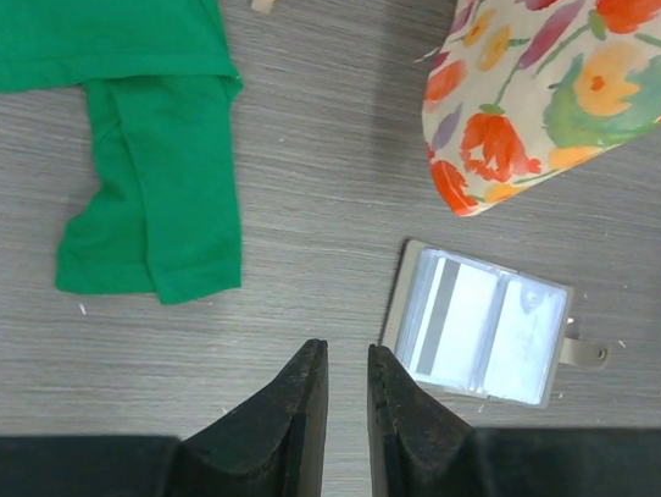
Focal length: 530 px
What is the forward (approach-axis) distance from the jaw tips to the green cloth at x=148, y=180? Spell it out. Seven inches.
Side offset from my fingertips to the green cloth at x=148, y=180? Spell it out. Left: five inches.
